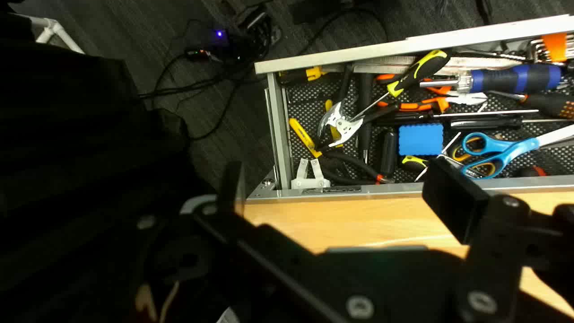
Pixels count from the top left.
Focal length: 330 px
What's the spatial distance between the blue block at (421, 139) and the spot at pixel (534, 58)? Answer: 184 mm
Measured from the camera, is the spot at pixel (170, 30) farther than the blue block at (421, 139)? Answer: yes
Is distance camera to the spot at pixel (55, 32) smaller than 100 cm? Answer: no
